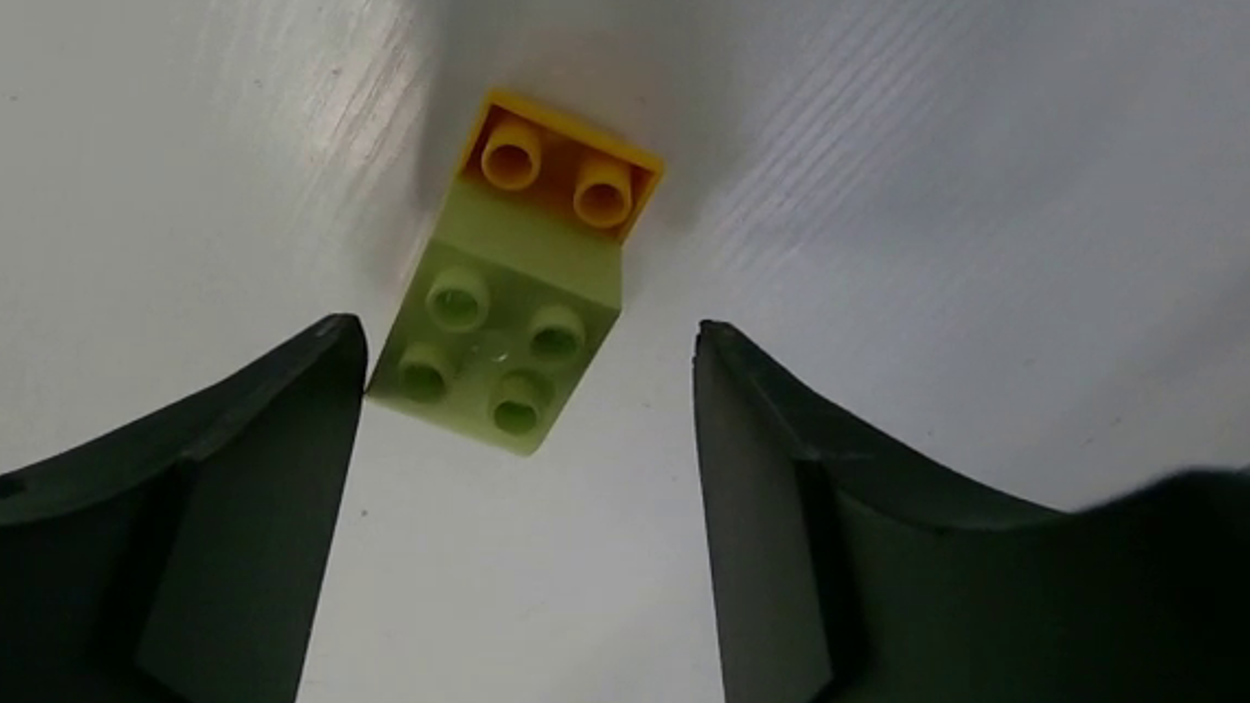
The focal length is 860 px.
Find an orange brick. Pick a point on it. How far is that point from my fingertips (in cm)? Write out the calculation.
Where the fingertips would meet: pixel (514, 341), depth ≈ 14.9 cm
Orange brick: pixel (561, 176), depth ≈ 14.2 cm
Forward = object depth - fingertip depth = 14.2 - 14.9 = -0.7 cm
Right of the fingertips ≈ 0.8 cm
Down from the fingertips ≈ -2.8 cm
Distance = √(forward² + right² + down²) = √((-0.7)² + 0.8² + (-2.8)²) = 3.0 cm
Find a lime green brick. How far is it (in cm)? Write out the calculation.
Pixel: (498, 347)
Edge pixels: (409, 284), (588, 360)
Apparent size = √((588 - 409)² + (360 - 284)²) = 194 px
Real size ≈ 3.1 cm
Distance = focal length · real size / apparent size = 860 · 3.1 / 194 = 13.7 cm
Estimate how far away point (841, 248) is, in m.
0.167
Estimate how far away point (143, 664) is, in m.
0.072
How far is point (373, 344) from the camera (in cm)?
18.9
